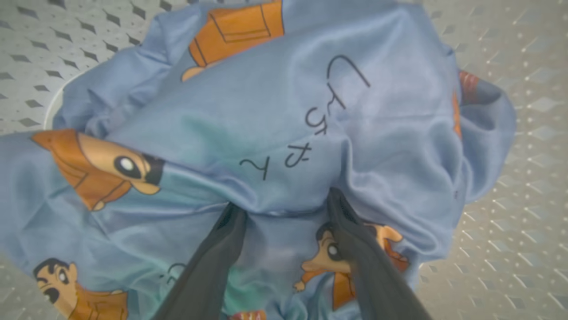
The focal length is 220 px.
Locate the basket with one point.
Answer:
(523,134)

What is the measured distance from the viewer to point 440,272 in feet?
0.51

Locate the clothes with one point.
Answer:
(274, 115)
